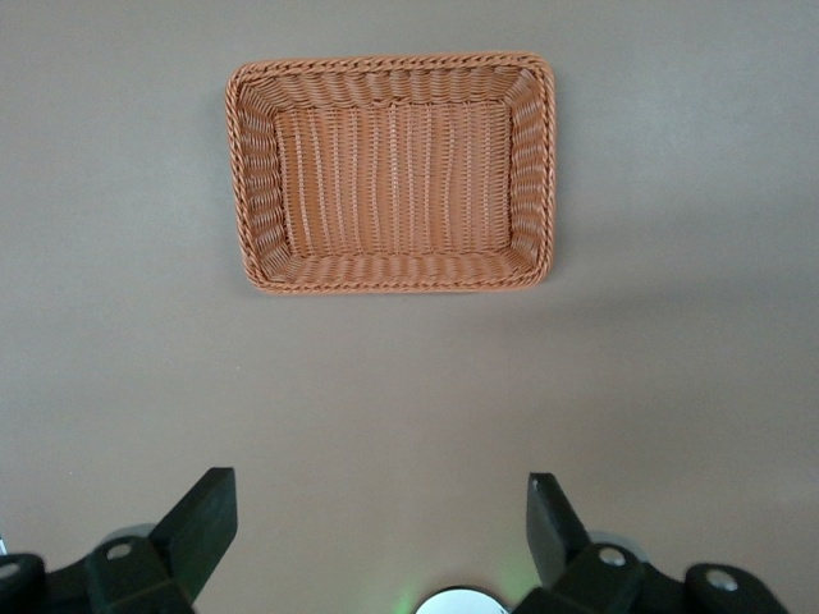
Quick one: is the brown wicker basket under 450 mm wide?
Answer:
Yes.
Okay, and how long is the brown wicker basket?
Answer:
347 mm.
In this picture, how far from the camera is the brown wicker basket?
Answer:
585 mm.
